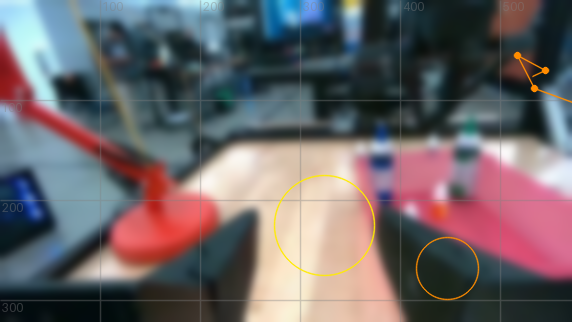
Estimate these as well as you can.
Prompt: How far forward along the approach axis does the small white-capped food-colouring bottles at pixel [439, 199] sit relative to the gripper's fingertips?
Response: Around 24.3 cm forward.

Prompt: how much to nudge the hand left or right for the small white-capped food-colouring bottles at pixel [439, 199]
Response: Probably 18.7 cm right.

